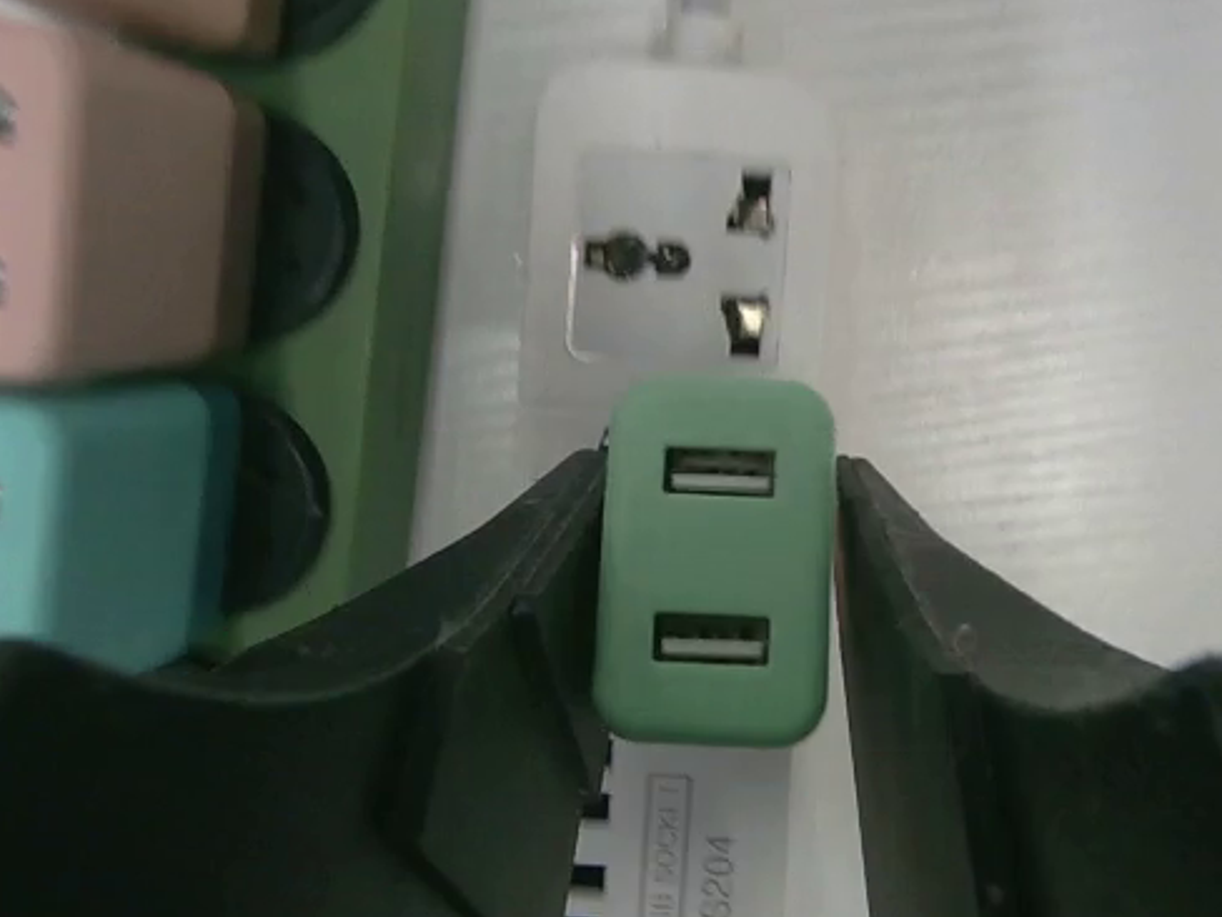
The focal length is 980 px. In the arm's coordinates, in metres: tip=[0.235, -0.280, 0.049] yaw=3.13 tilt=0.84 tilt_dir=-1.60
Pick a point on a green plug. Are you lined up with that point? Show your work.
Green plug: at (712, 602)
Going straight down, the gripper lands at: (729, 466)
Error right in the picture ≈ -0.001 m
Error up in the picture ≈ -0.009 m
Picture right, in the arm's axes = (cos(yaw), sin(yaw)) = (cos(3.13), sin(3.13)) = (-1.000, 0.012)
Picture up, in the arm's axes = (-sin(yaw), cos(yaw)) = (-0.012, -1.000)
Move = error right × picture right + error up × picture up = -0.001 × (-1.000, 0.012) + (-0.009) × (-0.012, -1.000) = (0.001, 0.009) m
New position = tip + move = (0.235, -0.280) + (0.001, 0.009) = (0.236, -0.271) m
Length of the move = √(0.001² + 0.009²) = 0.009 m
Lined up (within 0.02 m)? 0.009 < 0.02, so yes
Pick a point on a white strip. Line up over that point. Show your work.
White strip: at (802, 229)
Going straight down, the gripper lands at: (729, 466)
Error right in the picture ≈ 0.012 m
Error up in the picture ≈ 0.036 m
Picture right, in the arm's axes = (cos(yaw), sin(yaw)) = (cos(3.13), sin(3.13)) = (-1.000, 0.012)
Picture up, in the arm's axes = (-sin(yaw), cos(yaw)) = (-0.012, -1.000)
Move = error right × picture right + error up × picture up = 0.012 × (-1.000, 0.012) + 0.036 × (-0.012, -1.000) = (-0.012, -0.036) m
New position = tip + move = (0.235, -0.280) + (-0.012, -0.036) = (0.223, -0.316) m
Length of the move = √((-0.012)² + (-0.036)²) = 0.038 m
Lined up to begin with (within 0.02 m)? 0.038 ≥ 0.02, so no
